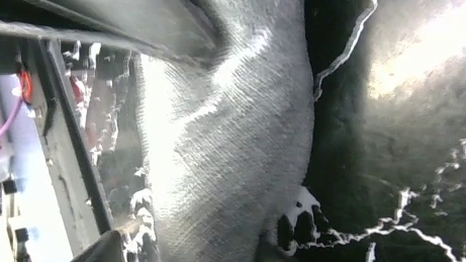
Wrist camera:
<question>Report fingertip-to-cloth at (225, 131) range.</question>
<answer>5.6 cm</answer>
